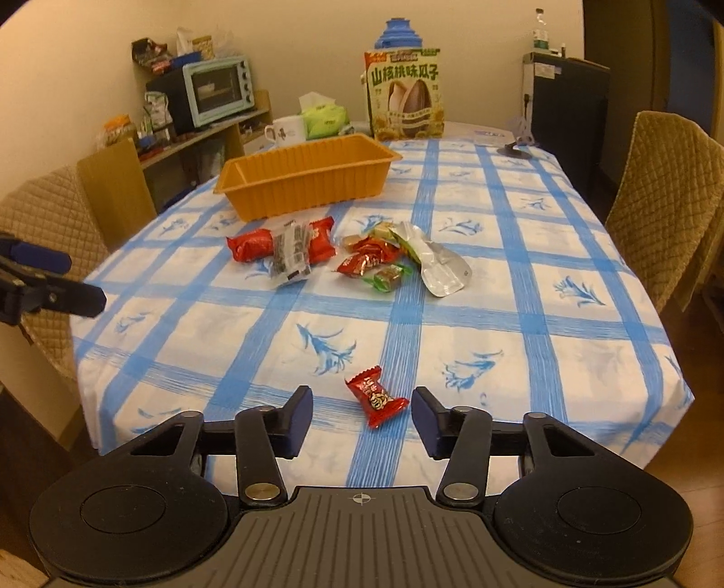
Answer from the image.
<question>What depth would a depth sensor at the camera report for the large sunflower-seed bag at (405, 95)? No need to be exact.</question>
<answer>Its depth is about 70 centimeters.</answer>
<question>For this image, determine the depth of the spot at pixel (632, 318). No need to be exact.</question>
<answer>The spot at pixel (632, 318) sits about 26 centimeters away.</answer>
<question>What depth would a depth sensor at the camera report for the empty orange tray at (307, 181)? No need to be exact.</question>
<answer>Roughly 44 centimeters from the viewpoint.</answer>
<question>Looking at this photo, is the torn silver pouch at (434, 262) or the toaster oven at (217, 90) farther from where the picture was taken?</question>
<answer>That would be the toaster oven.</answer>
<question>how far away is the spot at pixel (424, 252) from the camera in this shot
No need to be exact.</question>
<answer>I'd estimate 33 centimeters.</answer>
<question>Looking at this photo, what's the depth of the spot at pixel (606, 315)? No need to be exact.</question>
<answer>Around 27 centimeters.</answer>
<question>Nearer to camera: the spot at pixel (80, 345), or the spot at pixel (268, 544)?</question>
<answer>The spot at pixel (268, 544) is closer to the camera.</answer>
